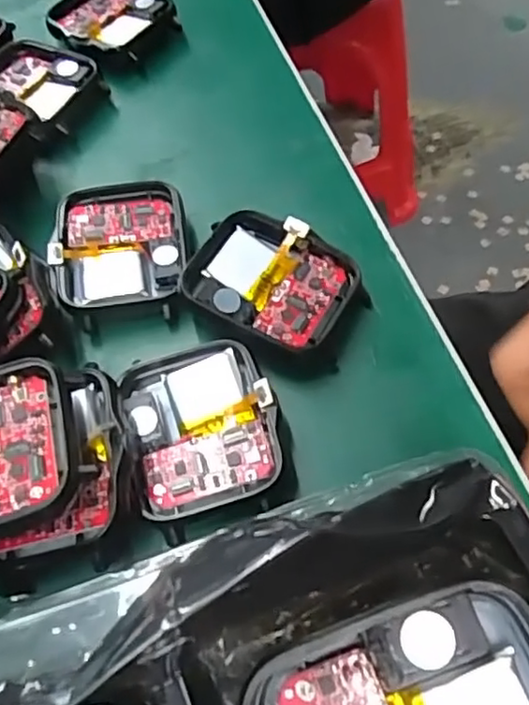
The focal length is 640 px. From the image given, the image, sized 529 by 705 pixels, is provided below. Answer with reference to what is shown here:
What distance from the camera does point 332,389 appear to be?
6.65 inches

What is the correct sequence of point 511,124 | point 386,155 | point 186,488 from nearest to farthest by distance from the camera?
point 186,488, point 386,155, point 511,124

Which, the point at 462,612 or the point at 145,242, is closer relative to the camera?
the point at 462,612

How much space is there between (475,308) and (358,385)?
0.25 metres

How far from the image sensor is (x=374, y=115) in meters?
1.23

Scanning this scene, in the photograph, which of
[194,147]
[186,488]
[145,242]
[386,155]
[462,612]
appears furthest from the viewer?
[386,155]

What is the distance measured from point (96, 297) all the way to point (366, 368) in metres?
0.08

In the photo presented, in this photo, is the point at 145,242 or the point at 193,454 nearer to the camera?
the point at 193,454

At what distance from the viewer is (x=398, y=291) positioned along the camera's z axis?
180 mm

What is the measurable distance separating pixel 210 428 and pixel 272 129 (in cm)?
11.2

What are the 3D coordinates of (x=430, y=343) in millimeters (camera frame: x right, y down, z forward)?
(44, -2, 172)

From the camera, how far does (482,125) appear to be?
3.909 ft

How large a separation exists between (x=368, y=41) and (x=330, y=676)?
91.6 centimetres

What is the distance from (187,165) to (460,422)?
0.396 ft

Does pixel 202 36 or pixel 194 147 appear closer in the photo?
pixel 194 147

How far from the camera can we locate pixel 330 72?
121.6 cm

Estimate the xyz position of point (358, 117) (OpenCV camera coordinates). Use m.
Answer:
(0.180, -0.453, 1.243)

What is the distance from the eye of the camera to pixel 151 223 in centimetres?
19.1

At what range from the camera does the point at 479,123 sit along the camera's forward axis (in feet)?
3.92

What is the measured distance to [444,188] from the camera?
1126mm

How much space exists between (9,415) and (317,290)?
84mm

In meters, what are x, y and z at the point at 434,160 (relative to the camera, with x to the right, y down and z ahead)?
(0.310, -0.350, 1.176)

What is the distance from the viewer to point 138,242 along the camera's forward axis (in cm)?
18.9
